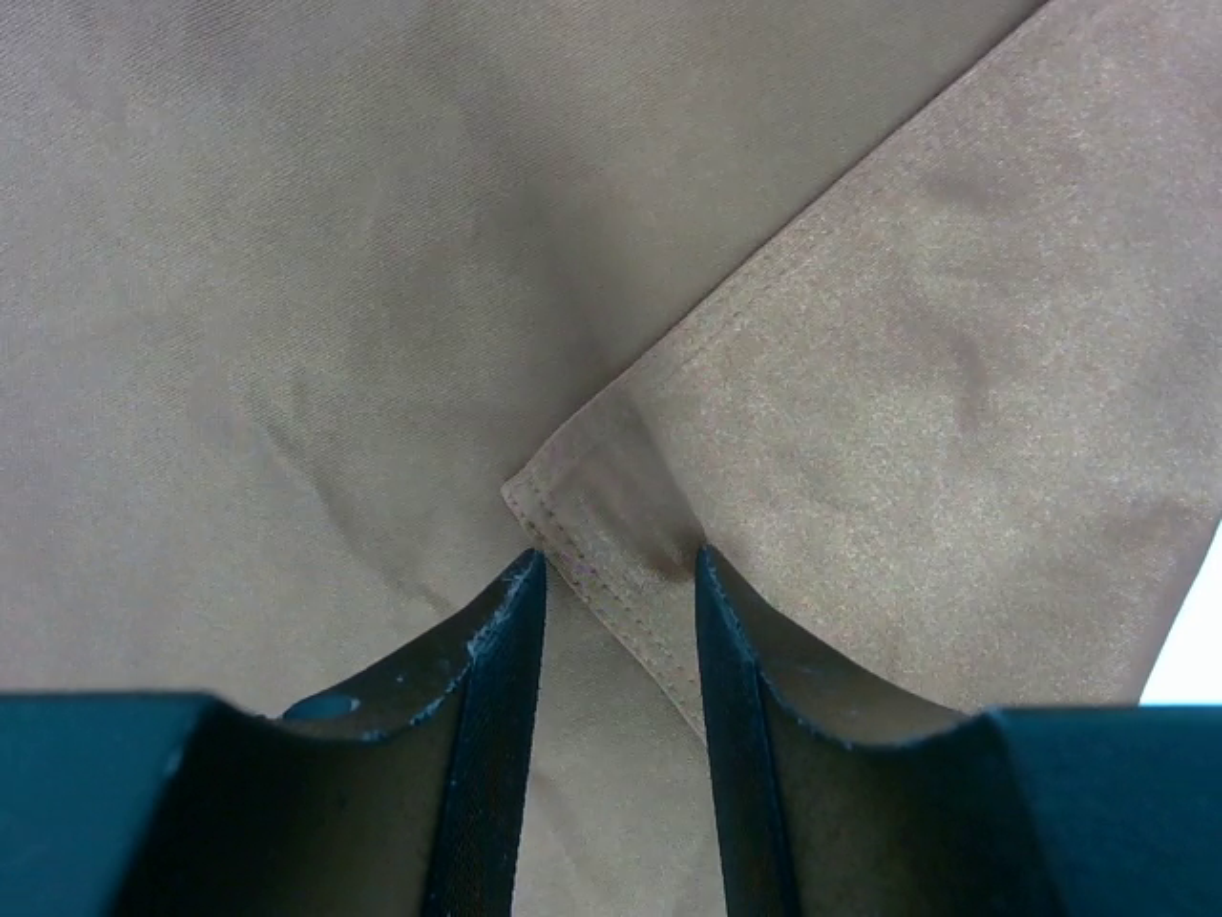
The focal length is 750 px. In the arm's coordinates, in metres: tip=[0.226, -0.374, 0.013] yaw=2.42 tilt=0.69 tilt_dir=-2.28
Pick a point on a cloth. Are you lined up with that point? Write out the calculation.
Cloth: at (940, 419)
Spot straight below the gripper: (613, 550)
Offset right in the picture ≈ 0.063 m
Offset up in the picture ≈ 0.026 m
Picture right, in the arm's axes = (cos(yaw), sin(yaw)) = (cos(2.42), sin(2.42)) = (-0.751, 0.661)
Picture up, in the arm's axes = (-sin(yaw), cos(yaw)) = (-0.661, -0.751)
Move = offset right * picture right + offset up * picture up = 0.063 * (-0.751, 0.661) + 0.026 * (-0.661, -0.751) = (-0.064, 0.022) m
New position = tip + move = (0.226, -0.374) + (-0.064, 0.022) = (0.162, -0.352) m
Length of the move = sqrt((-0.064)^2 + 0.022^2) = 0.068 m
Lined up (within 0.02 m)? 0.068 >= 0.02, so no
